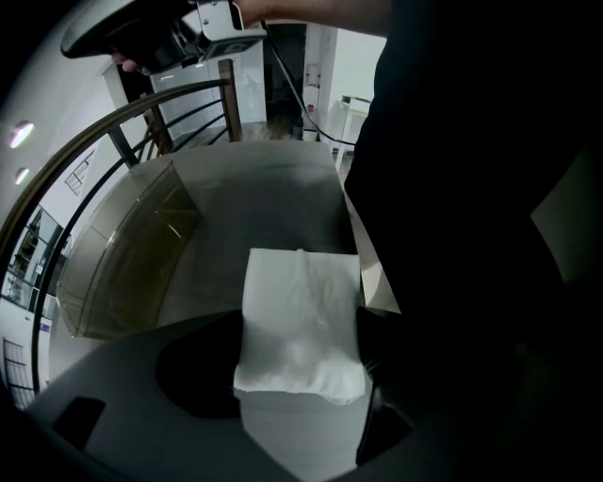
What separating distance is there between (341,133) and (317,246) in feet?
7.228

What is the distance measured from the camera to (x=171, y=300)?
137 mm

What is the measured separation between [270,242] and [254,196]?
0.101m

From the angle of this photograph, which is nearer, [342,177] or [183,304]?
[183,304]

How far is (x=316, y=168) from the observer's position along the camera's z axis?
0.293 m

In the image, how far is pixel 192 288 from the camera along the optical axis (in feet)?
0.488

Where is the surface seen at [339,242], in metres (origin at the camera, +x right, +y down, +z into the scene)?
(0.056, 0.002, 0.195)

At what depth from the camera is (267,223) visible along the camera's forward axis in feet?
0.677

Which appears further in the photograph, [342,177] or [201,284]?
[342,177]

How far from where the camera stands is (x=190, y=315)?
0.429ft

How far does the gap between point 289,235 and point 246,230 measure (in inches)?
2.52

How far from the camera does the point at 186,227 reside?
0.175 meters

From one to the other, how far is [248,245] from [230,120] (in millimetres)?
2191

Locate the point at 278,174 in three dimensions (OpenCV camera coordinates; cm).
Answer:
(-4.3, -13.6, 27.3)

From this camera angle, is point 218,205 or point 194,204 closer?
point 194,204

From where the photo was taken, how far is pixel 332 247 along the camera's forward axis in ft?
0.623

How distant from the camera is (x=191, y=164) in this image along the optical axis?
12.06 inches

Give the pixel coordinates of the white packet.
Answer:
(301, 301)
